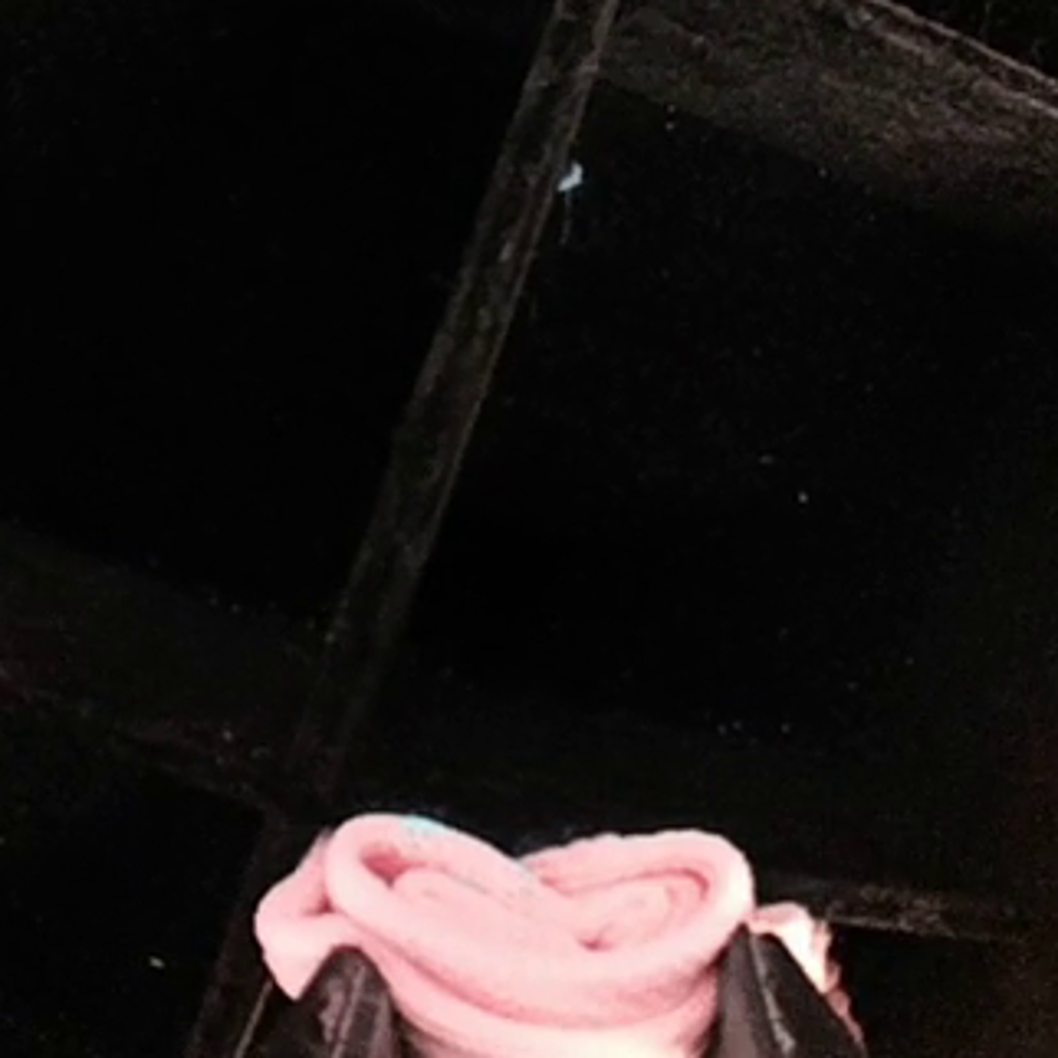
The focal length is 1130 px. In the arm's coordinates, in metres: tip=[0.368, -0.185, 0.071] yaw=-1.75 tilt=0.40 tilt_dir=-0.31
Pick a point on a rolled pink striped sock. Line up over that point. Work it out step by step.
Rolled pink striped sock: at (527, 934)
Going straight down, the gripper lands at: (556, 980)
Gap right in the picture ≈ -0.002 m
Gap up in the picture ≈ 0.008 m
Picture right, in the arm's axes = (cos(yaw), sin(yaw)) = (cos(-1.75), sin(-1.75)) = (-0.178, -0.984)
Picture up, in the arm's axes = (-sin(yaw), cos(yaw)) = (0.984, -0.178)
Move = gap right × picture right + gap up × picture up = -0.002 × (-0.178, -0.984) + 0.008 × (0.984, -0.178) = (0.008, 0.001) m
New position = tip + move = (0.368, -0.185) + (0.008, 0.001) = (0.376, -0.184) m
Distance to move = √(0.008² + 0.001²) = 0.008 m
Lined up before the move (within 0.02 m)? 0.008 < 0.02, so yes
